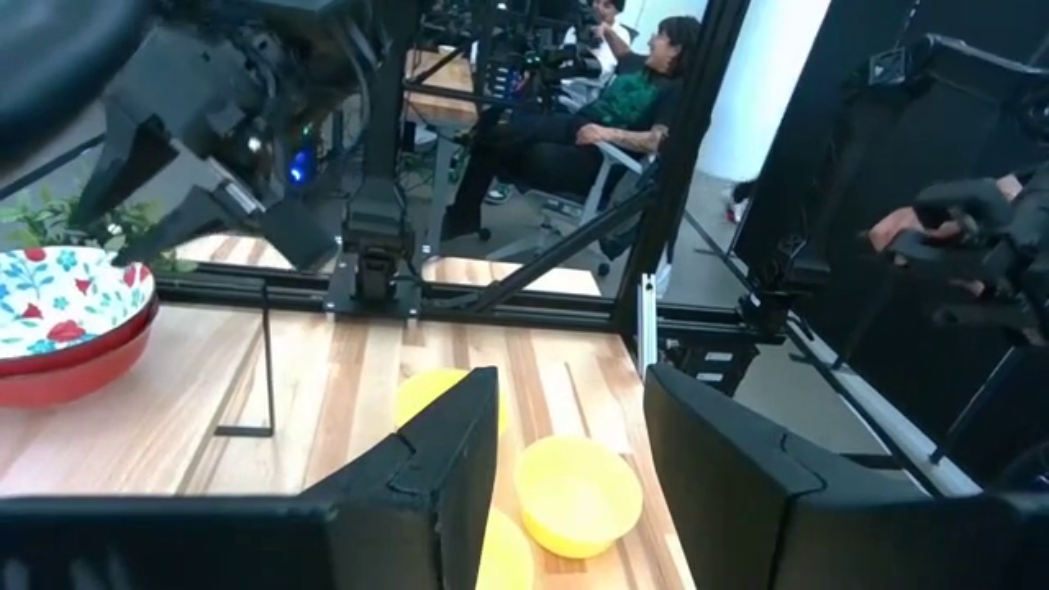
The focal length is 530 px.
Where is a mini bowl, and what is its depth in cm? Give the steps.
Pixel: (577, 484)
Opposite edges: (578, 438), (578, 558)
Apparent size = 558 - 438 = 120 px
Real size ≈ 11.5 cm
Depth = focal length × real size / apparent size = 530 × 11.5 / 120 = 50.8 cm
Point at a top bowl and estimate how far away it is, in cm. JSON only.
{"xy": [71, 297], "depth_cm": 36.5}
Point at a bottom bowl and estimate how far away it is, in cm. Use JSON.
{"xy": [53, 387], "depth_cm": 29.8}
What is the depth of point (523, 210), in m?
3.009
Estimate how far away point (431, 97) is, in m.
1.825
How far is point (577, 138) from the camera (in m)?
2.003
